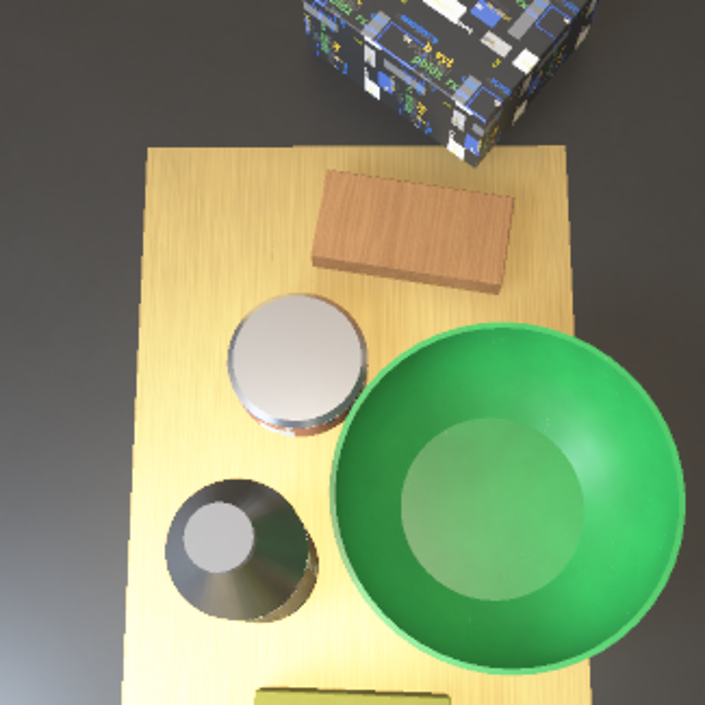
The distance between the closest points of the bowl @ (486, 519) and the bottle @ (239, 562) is 0.013 meters.
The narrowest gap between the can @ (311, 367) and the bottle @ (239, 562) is 0.047 meters.
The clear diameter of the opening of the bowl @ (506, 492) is 0.188 meters.
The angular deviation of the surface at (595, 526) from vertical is 54 degrees.
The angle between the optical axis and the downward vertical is 16 degrees.
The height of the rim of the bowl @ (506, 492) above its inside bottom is 0.067 meters.
